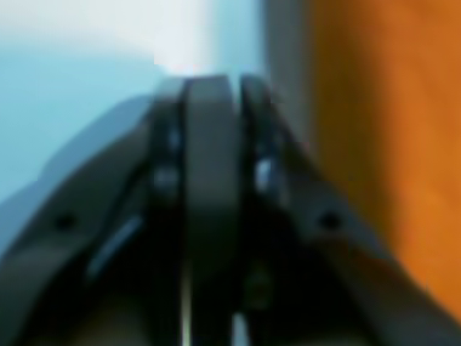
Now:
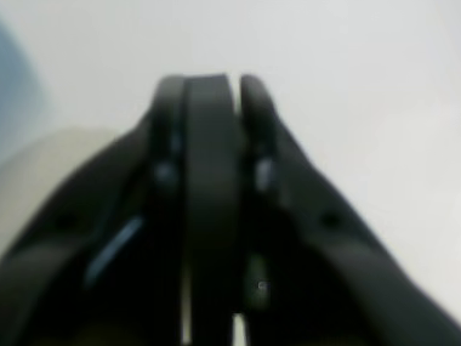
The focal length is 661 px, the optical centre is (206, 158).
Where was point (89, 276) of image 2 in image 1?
on the gripper
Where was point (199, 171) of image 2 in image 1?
on the gripper
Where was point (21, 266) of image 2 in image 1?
on the gripper
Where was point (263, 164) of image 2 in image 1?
on the gripper
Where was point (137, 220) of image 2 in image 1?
on the gripper
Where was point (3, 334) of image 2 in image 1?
on the gripper
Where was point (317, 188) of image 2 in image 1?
on the gripper
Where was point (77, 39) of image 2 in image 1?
out of view
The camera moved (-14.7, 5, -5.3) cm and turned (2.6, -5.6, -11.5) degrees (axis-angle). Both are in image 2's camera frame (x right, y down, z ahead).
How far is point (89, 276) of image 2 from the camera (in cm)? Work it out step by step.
In image 1: it moves with the camera, so can't triangulate
Depth by eye ≈ 7.9 cm
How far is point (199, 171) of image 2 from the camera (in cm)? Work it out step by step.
In image 1: it moves with the camera, so can't triangulate
Depth by eye ≈ 9.8 cm
